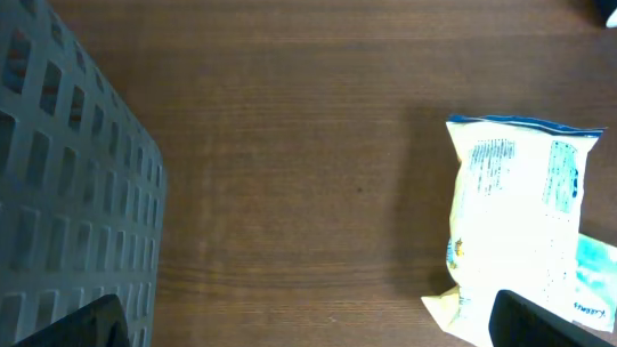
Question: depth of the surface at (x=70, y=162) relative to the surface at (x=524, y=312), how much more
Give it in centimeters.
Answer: 11.6 cm

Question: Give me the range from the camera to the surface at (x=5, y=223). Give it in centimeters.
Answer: 14.9 cm

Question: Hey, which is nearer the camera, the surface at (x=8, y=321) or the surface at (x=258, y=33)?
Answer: The surface at (x=8, y=321)

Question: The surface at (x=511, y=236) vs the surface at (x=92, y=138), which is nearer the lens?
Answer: The surface at (x=92, y=138)

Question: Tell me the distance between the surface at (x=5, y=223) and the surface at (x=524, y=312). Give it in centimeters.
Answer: 18.5 cm

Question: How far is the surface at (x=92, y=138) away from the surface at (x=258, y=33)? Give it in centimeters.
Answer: 26.8 cm

